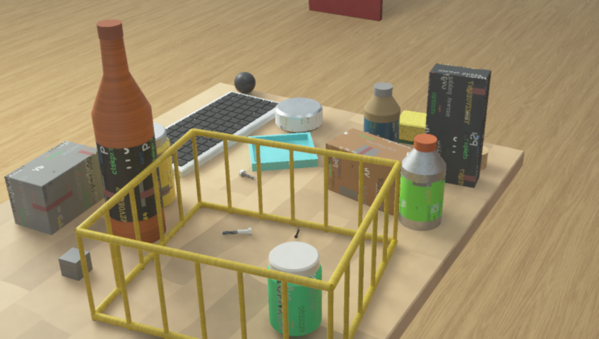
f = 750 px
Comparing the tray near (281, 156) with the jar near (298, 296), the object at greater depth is the tray.
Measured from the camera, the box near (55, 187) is 1.031 meters away.
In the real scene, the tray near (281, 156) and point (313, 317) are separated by 0.439 meters, point to point.
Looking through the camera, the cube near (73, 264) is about 0.940 meters away.
